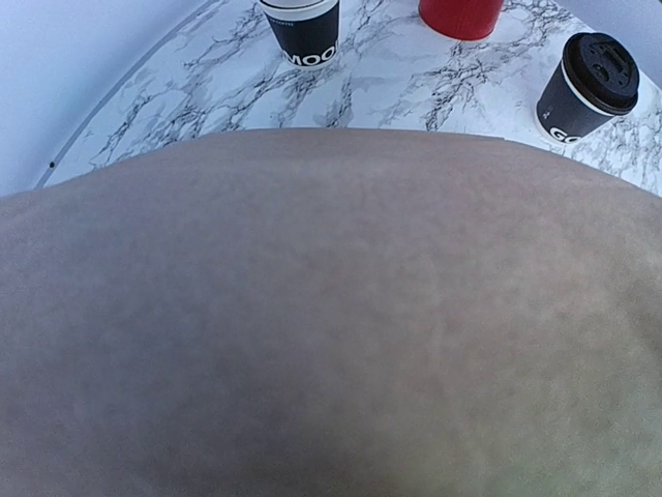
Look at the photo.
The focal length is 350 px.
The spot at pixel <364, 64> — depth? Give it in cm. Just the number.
36.7
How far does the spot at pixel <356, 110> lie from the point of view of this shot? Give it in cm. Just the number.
35.7
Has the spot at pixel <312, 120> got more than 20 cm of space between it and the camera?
Yes.
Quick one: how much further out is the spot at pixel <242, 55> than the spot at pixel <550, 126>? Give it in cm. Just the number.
6.8
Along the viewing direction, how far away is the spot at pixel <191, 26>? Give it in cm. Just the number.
40.4
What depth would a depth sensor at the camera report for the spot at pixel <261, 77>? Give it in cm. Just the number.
37.4
